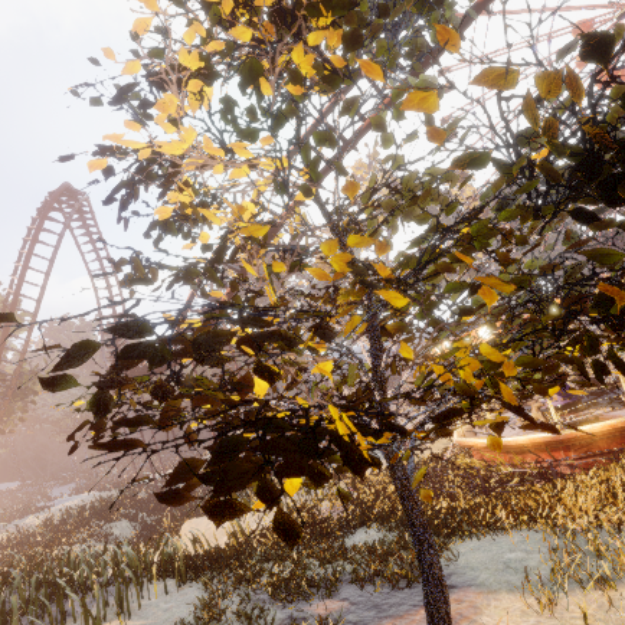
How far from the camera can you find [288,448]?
2.11 m

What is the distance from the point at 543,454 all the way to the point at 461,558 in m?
8.47

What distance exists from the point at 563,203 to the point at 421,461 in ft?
65.6

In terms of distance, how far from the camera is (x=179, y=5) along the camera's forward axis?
3.51 m

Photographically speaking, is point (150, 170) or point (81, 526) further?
point (81, 526)

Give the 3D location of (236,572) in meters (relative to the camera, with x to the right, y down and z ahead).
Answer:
(-1.58, 5.42, 8.84)

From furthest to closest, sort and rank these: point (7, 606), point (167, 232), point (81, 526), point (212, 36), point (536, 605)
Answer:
point (81, 526) > point (7, 606) > point (536, 605) > point (167, 232) > point (212, 36)

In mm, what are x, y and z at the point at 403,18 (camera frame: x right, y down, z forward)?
(679, -2303, 4139)

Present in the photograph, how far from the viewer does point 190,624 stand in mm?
7040

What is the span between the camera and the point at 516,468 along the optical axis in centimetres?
1531

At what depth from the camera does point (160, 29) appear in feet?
12.1

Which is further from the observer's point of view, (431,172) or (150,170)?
(431,172)

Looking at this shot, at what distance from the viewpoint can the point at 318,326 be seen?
266 cm

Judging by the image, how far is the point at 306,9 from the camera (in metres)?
3.44

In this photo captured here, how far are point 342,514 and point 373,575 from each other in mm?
7169

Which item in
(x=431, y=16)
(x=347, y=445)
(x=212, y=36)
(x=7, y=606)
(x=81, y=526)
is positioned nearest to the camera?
(x=347, y=445)

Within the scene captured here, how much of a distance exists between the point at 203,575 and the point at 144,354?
9.26 metres

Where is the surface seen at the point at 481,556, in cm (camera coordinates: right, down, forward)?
(281, 417, 775)

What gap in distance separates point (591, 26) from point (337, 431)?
6115cm

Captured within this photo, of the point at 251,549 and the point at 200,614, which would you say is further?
the point at 251,549

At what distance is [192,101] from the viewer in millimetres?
4032

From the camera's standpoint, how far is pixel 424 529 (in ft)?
14.2

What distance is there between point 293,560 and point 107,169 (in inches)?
350
